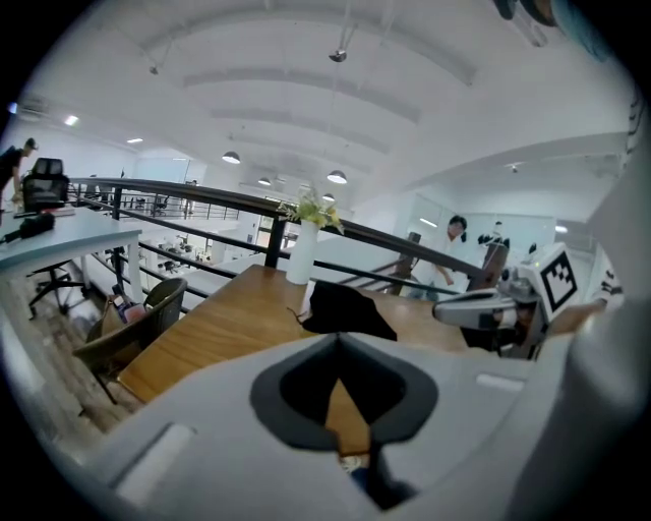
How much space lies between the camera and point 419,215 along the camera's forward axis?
3788 mm

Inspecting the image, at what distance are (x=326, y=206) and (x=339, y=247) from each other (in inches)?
70.57

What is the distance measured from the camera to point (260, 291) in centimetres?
44.7

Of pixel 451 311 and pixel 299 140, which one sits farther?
pixel 299 140

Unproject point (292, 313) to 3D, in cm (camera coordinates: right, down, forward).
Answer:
(-10.4, 14.9, 38.9)

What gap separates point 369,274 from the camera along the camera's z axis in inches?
31.57

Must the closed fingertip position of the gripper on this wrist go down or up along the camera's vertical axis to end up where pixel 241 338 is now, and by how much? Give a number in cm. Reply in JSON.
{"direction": "down", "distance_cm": 10.3}

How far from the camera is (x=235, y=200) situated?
64.6 centimetres

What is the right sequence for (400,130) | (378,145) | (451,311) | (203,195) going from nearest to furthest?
1. (451,311)
2. (203,195)
3. (400,130)
4. (378,145)

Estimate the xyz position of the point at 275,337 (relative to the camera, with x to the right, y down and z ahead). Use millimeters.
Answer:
(-118, 166, 290)

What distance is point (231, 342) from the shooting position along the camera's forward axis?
0.236m

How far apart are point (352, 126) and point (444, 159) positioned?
2.249 metres

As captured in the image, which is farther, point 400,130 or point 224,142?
point 224,142

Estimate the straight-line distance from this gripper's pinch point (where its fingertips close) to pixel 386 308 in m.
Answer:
0.519

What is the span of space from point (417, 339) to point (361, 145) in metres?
4.369

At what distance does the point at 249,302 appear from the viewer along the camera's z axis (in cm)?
37.3

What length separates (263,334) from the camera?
0.943ft

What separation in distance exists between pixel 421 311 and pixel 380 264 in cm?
201.4

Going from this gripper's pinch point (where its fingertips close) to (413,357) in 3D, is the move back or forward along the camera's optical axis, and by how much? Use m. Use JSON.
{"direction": "back", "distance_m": 0.046}

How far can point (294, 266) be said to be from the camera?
0.574 m

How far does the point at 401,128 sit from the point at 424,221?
2465 millimetres

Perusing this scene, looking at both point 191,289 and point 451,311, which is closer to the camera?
point 451,311

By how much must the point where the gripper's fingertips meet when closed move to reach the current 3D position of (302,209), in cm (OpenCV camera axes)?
(-11.1, -22.7, 41.4)

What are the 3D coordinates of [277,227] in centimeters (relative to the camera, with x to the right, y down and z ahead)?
(-26.2, -14.8, 70.7)

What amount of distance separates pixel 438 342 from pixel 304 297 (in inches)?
18.06

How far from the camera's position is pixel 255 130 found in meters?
3.369

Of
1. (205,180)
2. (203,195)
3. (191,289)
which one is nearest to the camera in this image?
(203,195)
